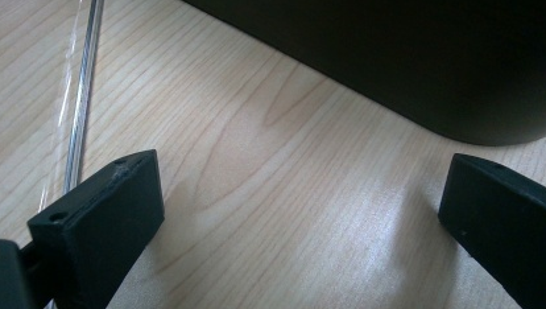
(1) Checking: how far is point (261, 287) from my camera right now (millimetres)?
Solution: 86 mm
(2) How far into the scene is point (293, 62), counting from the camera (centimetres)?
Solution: 12.2 cm
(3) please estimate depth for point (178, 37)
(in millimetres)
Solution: 128 mm
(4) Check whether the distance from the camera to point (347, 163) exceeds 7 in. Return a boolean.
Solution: false
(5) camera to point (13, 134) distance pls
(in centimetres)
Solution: 10.8 cm
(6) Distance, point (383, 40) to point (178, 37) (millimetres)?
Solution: 88 mm
